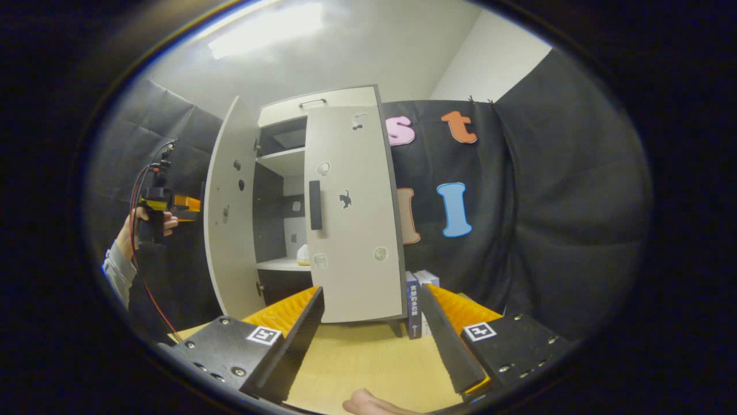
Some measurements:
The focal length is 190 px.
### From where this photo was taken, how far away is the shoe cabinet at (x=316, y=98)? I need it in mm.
About 657 mm.

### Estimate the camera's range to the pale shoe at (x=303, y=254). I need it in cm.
Depth: 58.3 cm.

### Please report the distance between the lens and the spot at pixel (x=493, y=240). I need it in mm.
Around 894 mm.

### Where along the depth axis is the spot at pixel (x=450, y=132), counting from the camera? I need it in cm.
99.7 cm from the camera.

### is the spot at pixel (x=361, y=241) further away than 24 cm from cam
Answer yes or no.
Yes

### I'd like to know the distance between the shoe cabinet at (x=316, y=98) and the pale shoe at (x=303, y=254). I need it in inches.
approx 29.2 in

